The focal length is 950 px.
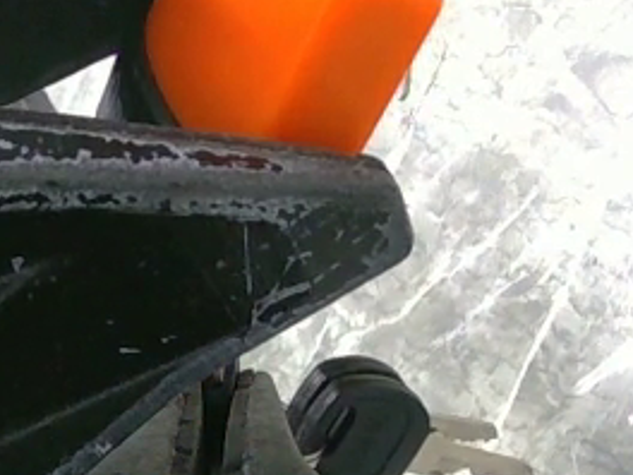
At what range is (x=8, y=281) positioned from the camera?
80 mm

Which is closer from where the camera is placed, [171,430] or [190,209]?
[190,209]

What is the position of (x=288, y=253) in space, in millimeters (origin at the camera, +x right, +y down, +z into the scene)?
(-3, 2, 90)

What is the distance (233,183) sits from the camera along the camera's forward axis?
0.082 metres

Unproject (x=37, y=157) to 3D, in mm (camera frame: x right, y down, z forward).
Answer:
(-22, -6, 72)

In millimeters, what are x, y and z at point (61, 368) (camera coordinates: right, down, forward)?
(-25, 13, 91)

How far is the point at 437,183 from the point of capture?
27.0cm

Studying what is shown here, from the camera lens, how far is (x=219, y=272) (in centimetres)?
8.9

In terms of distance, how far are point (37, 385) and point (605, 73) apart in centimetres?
17.4

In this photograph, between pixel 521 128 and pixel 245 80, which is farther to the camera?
pixel 521 128

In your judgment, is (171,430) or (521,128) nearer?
(171,430)

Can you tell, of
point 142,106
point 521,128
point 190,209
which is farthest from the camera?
point 521,128

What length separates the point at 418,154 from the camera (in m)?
0.280

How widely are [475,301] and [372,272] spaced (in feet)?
0.514

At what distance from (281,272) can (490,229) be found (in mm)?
166

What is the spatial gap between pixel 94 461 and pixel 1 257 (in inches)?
1.07

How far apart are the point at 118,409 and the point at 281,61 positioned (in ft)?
0.126

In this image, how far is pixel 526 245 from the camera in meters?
0.238

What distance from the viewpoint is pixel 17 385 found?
90mm

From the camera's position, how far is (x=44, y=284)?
0.082 metres

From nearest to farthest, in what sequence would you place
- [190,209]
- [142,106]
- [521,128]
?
[190,209] → [142,106] → [521,128]

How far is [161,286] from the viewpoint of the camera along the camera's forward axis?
8.8 cm
